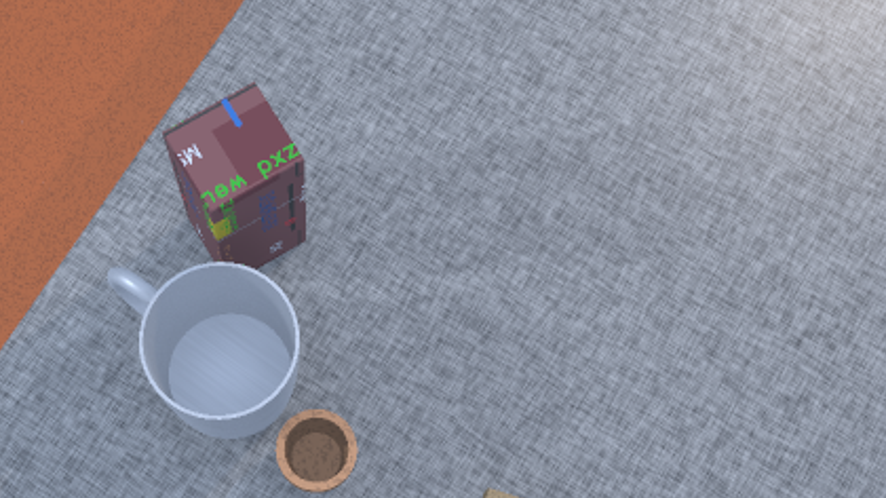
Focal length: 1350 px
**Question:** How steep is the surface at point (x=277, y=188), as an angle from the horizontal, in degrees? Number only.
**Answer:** 90

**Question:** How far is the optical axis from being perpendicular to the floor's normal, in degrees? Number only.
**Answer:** 73

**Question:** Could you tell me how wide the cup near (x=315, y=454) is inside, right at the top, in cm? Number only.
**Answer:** 3.6

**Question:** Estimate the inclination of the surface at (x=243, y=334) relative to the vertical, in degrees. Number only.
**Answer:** 90

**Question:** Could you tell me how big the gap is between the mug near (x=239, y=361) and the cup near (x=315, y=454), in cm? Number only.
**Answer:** 0.8

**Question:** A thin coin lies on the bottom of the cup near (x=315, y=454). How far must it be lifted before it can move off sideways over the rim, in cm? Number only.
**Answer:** 3.5

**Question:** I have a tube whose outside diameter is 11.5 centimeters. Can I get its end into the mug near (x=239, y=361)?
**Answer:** No.

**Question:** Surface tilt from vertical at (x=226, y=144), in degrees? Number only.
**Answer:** 90

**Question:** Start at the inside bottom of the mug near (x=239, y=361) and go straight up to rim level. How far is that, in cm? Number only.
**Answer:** 9.6

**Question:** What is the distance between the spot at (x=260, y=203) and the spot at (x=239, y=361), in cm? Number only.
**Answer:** 13.1

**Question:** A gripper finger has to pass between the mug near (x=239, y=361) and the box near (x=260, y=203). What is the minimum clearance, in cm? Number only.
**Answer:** 1.2

